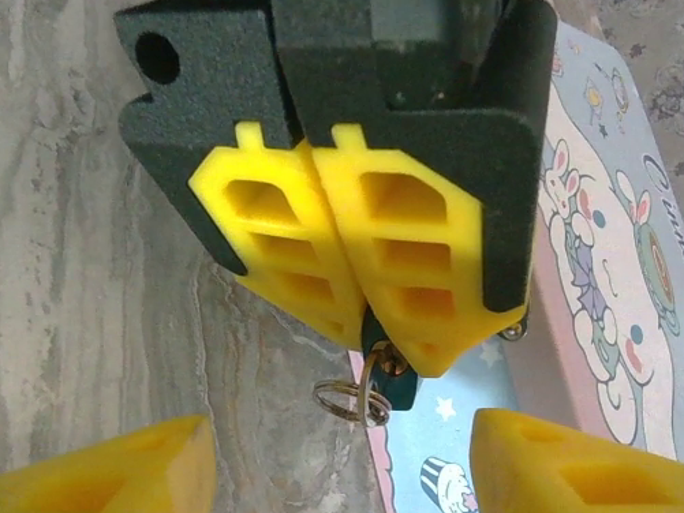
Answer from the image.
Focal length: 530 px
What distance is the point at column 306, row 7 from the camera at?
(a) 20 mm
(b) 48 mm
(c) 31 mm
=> b
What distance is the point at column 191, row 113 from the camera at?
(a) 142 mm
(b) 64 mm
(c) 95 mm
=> b
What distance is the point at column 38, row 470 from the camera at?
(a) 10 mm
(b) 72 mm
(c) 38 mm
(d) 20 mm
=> b
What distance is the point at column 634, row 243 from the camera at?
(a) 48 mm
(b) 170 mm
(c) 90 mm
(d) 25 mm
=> b
